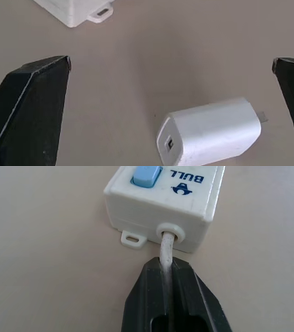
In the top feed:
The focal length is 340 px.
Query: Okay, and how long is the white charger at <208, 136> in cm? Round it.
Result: 6 cm
